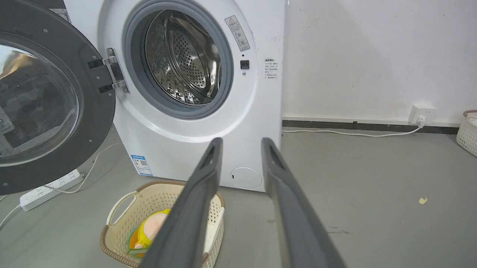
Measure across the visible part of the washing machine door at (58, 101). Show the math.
Physical span ≈ 43.1 cm
Edge pixels: (58, 14), (58, 178)
Span in pixels = 178 - 14 = 164 px
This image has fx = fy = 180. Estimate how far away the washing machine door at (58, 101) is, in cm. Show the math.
Distance from the camera = focal length · physical span / span in pixels = 180 · 43.1 / 164 = 47.3 cm
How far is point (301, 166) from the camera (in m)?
0.816
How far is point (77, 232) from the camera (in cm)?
62.2
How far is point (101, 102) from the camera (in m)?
0.538
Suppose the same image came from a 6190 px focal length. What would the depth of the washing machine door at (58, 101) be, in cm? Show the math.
Distance from the camera = focal length · physical span / span in pixels = 6190 · 43.1 / 164 = 1626.8 cm
